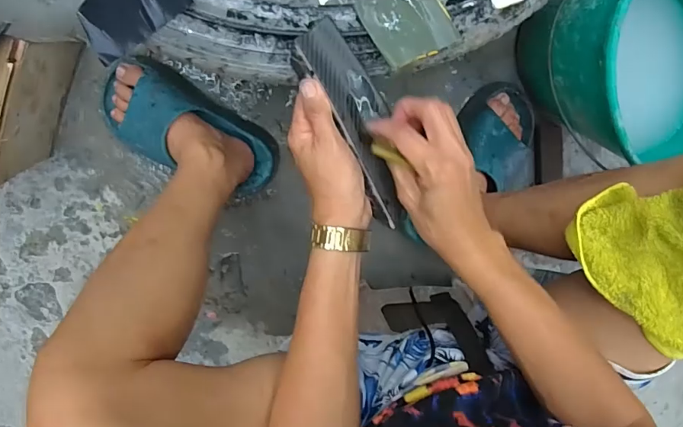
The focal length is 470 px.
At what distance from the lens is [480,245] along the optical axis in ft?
1.213

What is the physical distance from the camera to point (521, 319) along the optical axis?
35.8 centimetres

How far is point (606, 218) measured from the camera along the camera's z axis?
13.22 inches

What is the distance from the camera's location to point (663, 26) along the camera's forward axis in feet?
1.674

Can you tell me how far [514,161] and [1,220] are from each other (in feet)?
2.589

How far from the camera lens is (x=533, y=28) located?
1.818 feet

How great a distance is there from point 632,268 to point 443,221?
16.1 cm

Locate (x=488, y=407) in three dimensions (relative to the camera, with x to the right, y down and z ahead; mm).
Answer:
(119, 157, 345)

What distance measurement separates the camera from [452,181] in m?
0.349

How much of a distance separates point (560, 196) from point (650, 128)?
0.952 feet

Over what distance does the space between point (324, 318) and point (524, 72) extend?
1.525ft

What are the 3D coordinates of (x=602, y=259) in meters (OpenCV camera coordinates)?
(0.208, 0.033, 0.333)

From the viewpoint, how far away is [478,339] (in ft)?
1.477

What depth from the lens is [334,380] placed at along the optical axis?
35.5cm

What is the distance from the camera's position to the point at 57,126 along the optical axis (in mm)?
572

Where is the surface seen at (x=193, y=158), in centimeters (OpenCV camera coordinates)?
(-16.6, -6.5, 51.0)
